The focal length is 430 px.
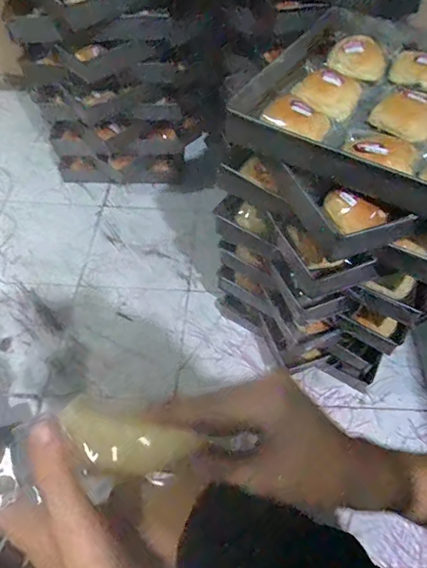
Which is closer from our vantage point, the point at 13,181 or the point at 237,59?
the point at 237,59

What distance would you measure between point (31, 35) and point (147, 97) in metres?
0.307

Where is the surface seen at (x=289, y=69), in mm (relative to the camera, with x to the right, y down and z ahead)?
(130, -370, 710)

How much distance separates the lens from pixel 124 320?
1.126 metres

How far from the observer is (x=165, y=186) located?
1391 mm

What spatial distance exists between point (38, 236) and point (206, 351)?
597mm

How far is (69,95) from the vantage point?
1112mm

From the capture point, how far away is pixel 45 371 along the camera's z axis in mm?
1059

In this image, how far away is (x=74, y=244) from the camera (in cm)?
124.8

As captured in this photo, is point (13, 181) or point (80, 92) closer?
point (80, 92)

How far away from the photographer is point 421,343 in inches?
41.22

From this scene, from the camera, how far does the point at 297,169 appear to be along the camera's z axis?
1.961 ft

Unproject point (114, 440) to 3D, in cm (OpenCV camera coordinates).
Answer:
(-6.0, 9.4, 27.7)

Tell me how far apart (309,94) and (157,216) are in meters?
0.752

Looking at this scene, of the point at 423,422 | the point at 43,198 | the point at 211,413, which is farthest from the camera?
the point at 43,198

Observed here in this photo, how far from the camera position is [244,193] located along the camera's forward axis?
704 millimetres

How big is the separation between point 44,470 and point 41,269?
1020mm

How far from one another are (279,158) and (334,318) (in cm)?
34.1

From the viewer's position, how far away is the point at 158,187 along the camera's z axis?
138.4 centimetres

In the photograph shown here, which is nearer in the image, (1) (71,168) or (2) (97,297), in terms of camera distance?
(2) (97,297)

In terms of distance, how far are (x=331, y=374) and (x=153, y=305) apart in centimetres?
47.5

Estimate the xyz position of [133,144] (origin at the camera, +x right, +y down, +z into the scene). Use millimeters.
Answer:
(-238, -416, 1271)

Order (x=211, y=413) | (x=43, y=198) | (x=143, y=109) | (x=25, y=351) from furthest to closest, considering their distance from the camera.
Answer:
1. (x=43, y=198)
2. (x=143, y=109)
3. (x=25, y=351)
4. (x=211, y=413)
